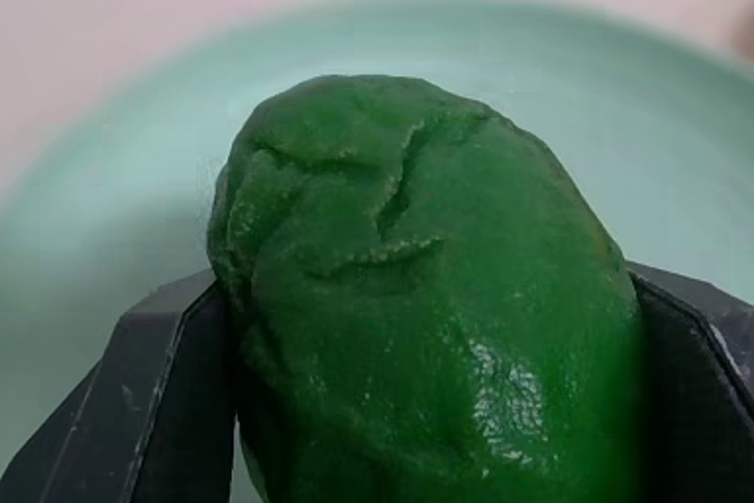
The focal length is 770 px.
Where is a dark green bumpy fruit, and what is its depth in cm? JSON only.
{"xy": [442, 393], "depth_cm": 7.1}
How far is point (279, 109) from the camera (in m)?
0.095
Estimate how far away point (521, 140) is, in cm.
9.3
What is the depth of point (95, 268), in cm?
16.1
